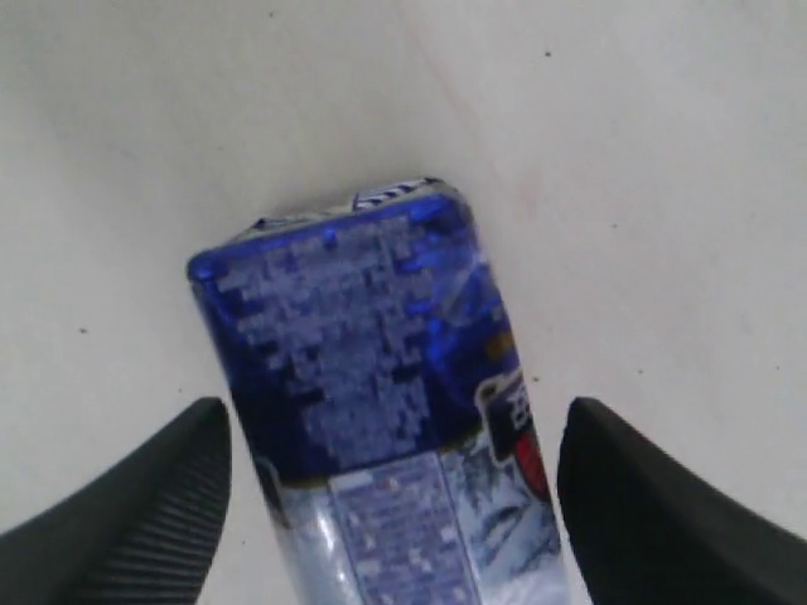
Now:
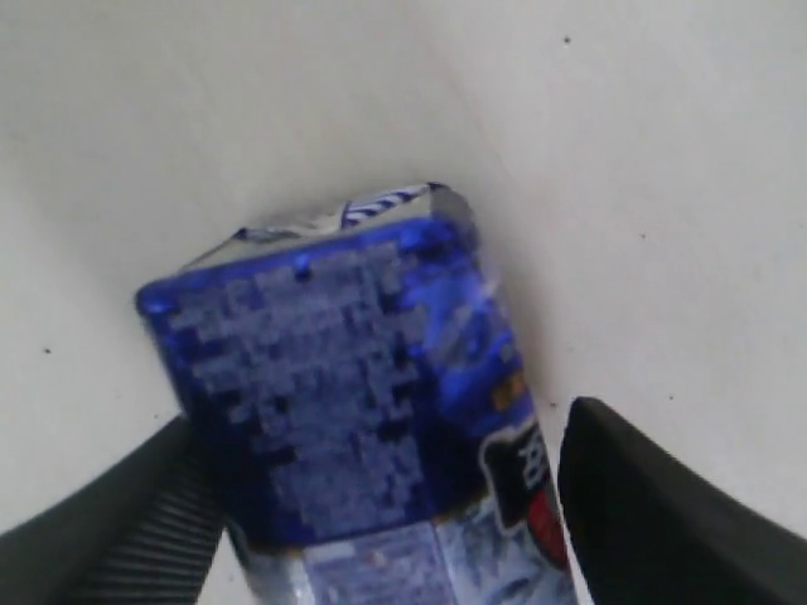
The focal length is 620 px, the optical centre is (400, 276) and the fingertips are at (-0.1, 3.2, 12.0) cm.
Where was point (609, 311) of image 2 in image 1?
[586, 293]
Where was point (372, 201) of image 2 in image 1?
[378, 192]
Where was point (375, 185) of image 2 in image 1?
[377, 183]
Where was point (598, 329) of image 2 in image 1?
[577, 309]
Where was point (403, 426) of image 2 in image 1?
[414, 369]
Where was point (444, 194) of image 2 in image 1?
[441, 185]
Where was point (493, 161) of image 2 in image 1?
[485, 158]
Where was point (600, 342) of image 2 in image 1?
[579, 320]
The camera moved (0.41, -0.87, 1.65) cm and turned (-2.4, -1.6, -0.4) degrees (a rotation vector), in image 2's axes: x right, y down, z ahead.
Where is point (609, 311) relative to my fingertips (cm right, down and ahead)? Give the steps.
In image 1: (586, 293)
Lens distortion: small
With the camera's turn undone = (586, 293) rotated by (2.4, 1.6, 0.4) degrees = (605, 268)
Parallax in y = 268 - 311 = -43 px
Pixels from centre = 268 - 276 = -8 px
Depth = (focal length × move down - pixels from centre × move ahead) / parallax = (620 × (-0.87) - (-8) × 1.65) / (-43) = (-539.4 - (-13.2)) / (-43) = -526.2 / (-43) = 12.2 cm
Right of the camera = (x - centre x) × depth / focal length = (609 - 400) × 12.2 / 620 = 4.1 cm
Down from the camera = (y - centre y) × depth / focal length = (311 - 276) × 12.2 / 620 = 0.7 cm
Offset = (right, down, depth) - fingertips = (4.1, 0.7, 12.2) - (-0.1, 3.2, 12.0) = (4.2, -2.5, 0.2) cm
If I closed now, would that point be between the fingertips? no
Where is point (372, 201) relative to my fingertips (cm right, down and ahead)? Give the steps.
In image 1: (378, 192)
Lens distortion: small
With the camera's turn undone = (378, 192) rotated by (2.4, 1.6, 0.4) degrees = (396, 165)
Parallax in y = 165 - 201 = -36 px
Pixels from centre = 165 - 276 = -111 px
Depth = (focal length × move down - pixels from centre × move ahead) / parallax = (620 × (-0.87) - (-111) × 1.65) / (-36) = (-539.4 - (-183.15)) / (-36) = -356.25 / (-36) = 9.9 cm
Right of the camera = (x - centre x) × depth / focal length = (372 - 400) × 9.9 / 620 = -0.4 cm
Down from the camera = (y - centre y) × depth / focal length = (201 - 276) × 9.9 / 620 = -1.2 cm
Offset = (right, down, depth) - fingertips = (-0.4, -1.2, 9.9) - (-0.1, 3.2, 12.0) = (-0.3, -4.4, -2.1) cm
If I closed now, would that point be between the fingertips? no
